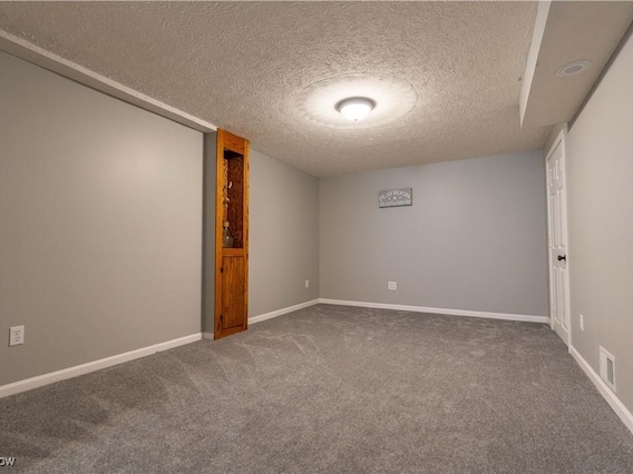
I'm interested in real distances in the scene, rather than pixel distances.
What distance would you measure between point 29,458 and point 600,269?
3213 millimetres

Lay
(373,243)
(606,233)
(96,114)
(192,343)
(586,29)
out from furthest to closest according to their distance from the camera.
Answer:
(373,243) → (192,343) → (96,114) → (606,233) → (586,29)

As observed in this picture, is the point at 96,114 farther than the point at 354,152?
No

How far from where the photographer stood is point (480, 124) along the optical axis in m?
3.36

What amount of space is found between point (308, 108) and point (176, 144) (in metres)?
1.33

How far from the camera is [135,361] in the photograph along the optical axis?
267 centimetres

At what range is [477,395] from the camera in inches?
81.1

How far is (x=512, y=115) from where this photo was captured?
314 centimetres

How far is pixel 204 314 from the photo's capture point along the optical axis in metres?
3.41

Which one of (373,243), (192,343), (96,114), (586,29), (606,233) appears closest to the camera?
(586,29)

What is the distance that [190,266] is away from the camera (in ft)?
10.8

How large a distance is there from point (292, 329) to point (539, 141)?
361 centimetres

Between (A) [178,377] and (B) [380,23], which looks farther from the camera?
(A) [178,377]

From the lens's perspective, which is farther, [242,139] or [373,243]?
[373,243]

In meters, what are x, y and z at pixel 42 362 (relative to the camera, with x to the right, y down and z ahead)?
(-1.82, 0.83, 2.16)

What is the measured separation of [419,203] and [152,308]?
3.77 metres

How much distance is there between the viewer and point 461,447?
152 centimetres

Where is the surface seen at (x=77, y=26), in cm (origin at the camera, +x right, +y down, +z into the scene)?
(-136, -120, 185)

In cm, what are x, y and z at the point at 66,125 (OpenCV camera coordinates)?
(-179, -80, 233)

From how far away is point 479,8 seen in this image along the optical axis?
5.77 feet

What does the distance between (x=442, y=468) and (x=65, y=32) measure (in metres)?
2.99

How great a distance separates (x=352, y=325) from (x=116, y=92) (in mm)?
3285

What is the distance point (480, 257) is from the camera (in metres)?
4.50
